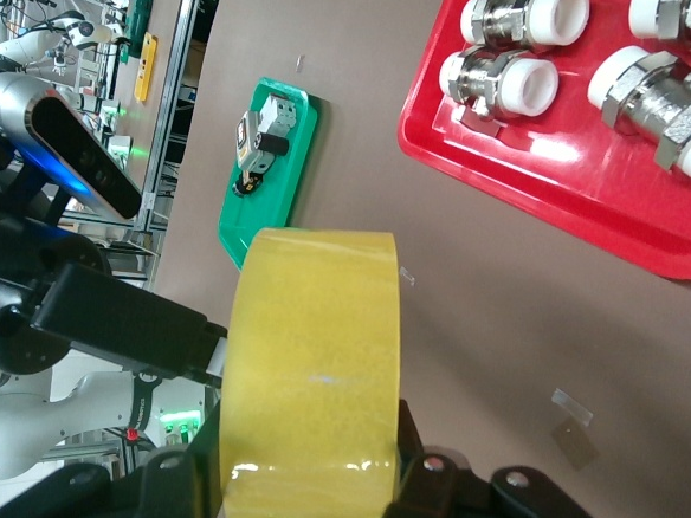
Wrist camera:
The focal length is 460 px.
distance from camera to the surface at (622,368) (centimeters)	30.1
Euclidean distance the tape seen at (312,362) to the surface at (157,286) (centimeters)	151.1
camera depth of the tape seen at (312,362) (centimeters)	14.6
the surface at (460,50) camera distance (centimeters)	44.2
